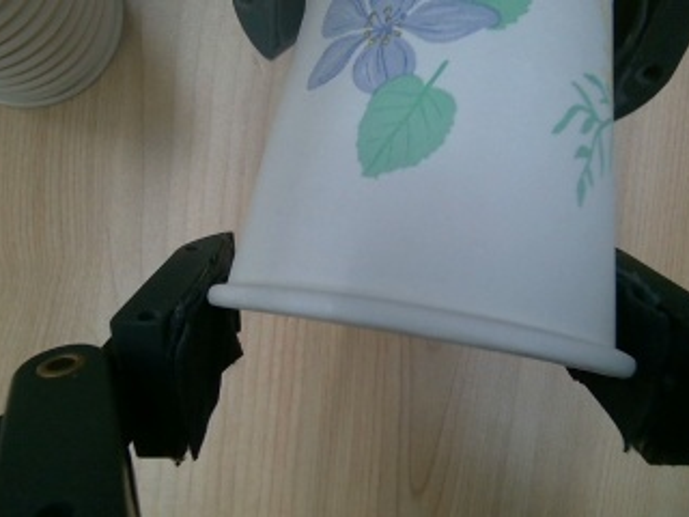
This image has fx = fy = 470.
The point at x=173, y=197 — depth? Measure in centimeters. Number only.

17.8

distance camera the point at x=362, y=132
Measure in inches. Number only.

2.7

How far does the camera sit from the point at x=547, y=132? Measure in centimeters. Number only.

6.6

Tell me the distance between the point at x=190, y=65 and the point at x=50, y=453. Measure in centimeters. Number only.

15.8

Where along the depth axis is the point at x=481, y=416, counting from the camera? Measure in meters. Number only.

0.187

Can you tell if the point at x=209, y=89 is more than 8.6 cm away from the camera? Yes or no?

yes

